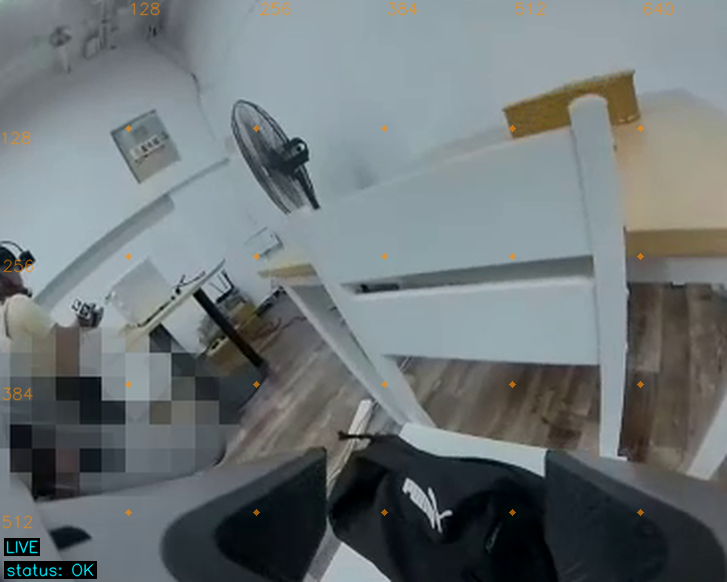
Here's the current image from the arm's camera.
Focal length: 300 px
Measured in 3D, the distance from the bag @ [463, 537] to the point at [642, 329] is 109.6 centimetres.
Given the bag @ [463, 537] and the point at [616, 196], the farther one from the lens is the bag @ [463, 537].
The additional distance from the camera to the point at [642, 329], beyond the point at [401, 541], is 53.1 centimetres.
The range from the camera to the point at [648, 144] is 30.3 centimetres.
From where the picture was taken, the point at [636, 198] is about 21.4 centimetres away.
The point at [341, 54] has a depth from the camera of 153.9 centimetres.
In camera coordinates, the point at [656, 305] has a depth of 84.5 centimetres.
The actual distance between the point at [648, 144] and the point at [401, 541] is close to 64.3 centimetres.
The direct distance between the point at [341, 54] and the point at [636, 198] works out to 188.0 centimetres.
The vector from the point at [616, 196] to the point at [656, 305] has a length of 118.6 centimetres.
